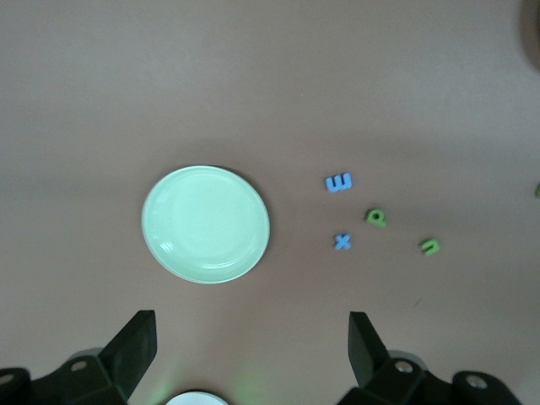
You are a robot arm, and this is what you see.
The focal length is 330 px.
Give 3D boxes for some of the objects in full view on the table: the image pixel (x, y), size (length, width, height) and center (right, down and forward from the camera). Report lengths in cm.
mint green plate: [204, 224]; [19.8, 19.2, 2.2]; [-10.2, 3.9, 53.1] cm

